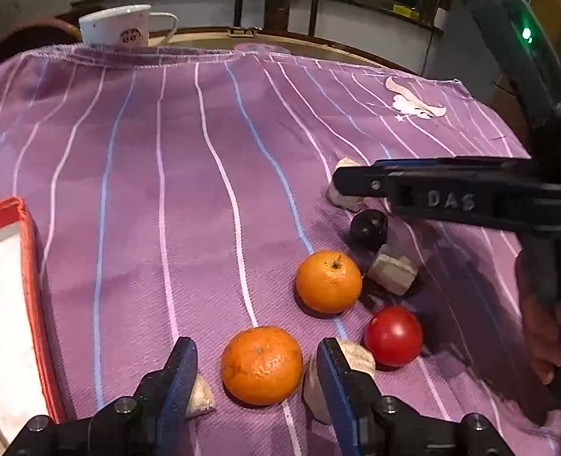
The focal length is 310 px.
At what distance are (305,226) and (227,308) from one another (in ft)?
0.257

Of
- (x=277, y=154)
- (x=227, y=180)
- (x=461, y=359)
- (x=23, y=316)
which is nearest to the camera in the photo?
(x=23, y=316)

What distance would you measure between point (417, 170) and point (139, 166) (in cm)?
19.4

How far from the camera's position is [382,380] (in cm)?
14.3

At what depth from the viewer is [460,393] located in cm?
13.9

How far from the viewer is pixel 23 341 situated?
0.380 ft

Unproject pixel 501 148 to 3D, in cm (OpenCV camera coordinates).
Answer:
(37.9, -14.8, 41.8)

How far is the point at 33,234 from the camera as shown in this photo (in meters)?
0.144

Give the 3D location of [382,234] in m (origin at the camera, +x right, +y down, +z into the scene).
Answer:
(0.066, 0.003, 0.193)

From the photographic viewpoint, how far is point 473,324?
0.173 meters

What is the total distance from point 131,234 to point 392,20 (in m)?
1.754

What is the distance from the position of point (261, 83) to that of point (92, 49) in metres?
0.224

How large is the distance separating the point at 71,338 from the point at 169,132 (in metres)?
0.196

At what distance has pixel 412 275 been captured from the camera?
0.548 ft

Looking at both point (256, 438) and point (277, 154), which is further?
point (277, 154)

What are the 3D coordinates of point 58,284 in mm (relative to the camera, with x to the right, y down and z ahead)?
(-130, 29, 144)

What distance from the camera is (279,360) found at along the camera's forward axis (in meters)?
0.115

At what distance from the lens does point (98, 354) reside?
123 mm

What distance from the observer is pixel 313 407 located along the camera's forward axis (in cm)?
11.9

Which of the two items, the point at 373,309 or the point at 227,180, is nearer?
the point at 373,309

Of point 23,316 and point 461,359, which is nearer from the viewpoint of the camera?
point 23,316

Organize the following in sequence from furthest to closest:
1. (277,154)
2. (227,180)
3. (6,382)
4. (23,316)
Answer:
1. (277,154)
2. (227,180)
3. (23,316)
4. (6,382)

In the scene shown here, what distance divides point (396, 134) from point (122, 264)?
306 millimetres
